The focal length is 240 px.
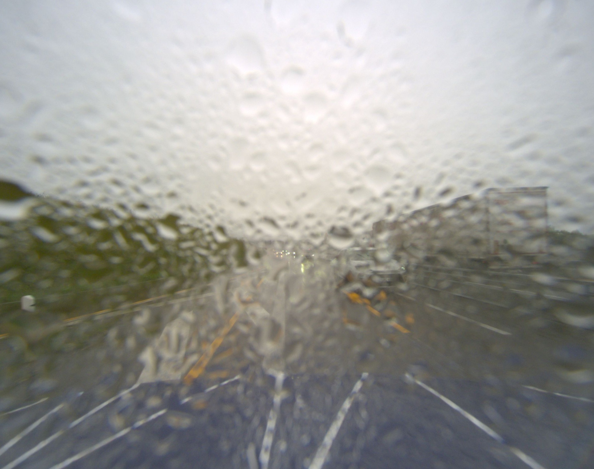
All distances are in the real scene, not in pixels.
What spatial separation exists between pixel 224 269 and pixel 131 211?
13.0 m

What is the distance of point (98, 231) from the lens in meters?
19.6

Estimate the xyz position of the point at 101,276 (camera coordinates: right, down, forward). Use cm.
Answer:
(-1283, 276, 1494)

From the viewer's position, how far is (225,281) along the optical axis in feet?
44.5

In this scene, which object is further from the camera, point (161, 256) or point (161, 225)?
point (161, 225)

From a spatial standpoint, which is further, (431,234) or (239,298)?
(431,234)

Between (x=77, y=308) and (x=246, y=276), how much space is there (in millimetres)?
9274

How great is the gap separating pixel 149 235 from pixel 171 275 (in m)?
11.9

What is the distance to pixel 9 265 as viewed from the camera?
11686mm

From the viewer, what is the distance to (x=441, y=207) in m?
14.2

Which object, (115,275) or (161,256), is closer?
(115,275)

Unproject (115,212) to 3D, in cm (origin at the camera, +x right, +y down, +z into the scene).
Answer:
(-1959, -231, 2524)

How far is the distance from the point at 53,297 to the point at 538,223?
19.5 m

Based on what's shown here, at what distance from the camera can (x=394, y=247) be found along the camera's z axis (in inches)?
794

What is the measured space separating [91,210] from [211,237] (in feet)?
86.5

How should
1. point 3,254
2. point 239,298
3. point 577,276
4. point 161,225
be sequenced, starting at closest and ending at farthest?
point 239,298 → point 577,276 → point 3,254 → point 161,225

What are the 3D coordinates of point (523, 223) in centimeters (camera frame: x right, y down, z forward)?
(832, -36, 956)

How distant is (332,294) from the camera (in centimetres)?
883

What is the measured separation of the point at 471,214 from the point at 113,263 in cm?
2240

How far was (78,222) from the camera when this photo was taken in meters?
18.9

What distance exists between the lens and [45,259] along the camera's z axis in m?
13.5

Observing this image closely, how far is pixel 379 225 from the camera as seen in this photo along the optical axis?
23.5 m

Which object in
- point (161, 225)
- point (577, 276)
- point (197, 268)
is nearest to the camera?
point (577, 276)
